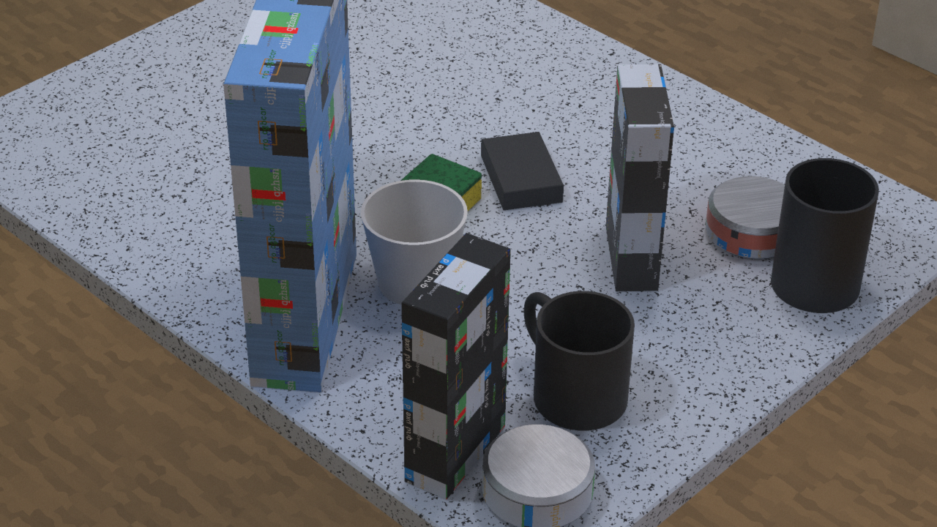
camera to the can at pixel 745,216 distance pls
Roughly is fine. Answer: 5 ft
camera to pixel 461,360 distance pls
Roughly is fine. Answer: 4 ft
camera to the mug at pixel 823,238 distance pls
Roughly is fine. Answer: 5 ft
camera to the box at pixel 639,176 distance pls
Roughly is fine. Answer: 5 ft
